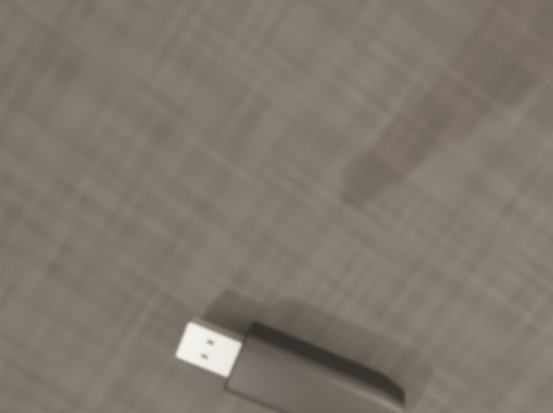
what depth is the plug @ <298, 380> at
15.2 cm.
How much distance lies between point <80, 229> and the plug @ <298, 380>, point to point?
5.8 cm.
Depth to point <356, 173>, please.
15.6 cm.
If I'm looking through this camera, how far away is point <332, 383>?
15.1 cm.
